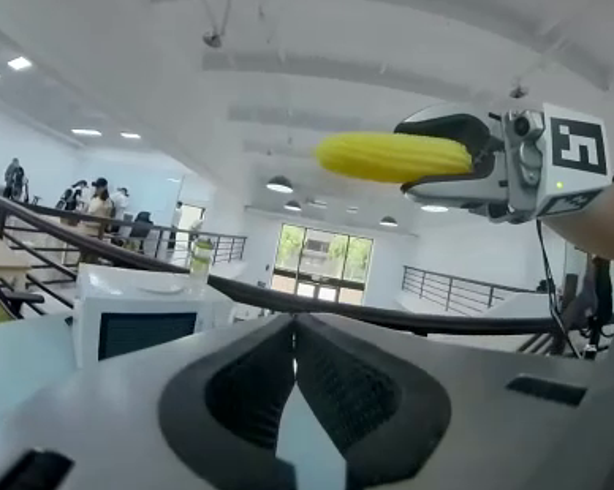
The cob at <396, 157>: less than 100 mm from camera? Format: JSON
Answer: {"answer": false}
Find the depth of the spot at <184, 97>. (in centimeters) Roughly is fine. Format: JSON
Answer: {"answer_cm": 299}
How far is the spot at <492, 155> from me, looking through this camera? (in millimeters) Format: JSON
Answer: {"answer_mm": 195}
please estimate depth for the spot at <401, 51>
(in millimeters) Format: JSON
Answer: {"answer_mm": 2363}
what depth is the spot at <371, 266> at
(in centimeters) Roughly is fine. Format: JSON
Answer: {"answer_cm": 754}
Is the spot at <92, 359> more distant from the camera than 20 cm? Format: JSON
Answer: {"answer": true}
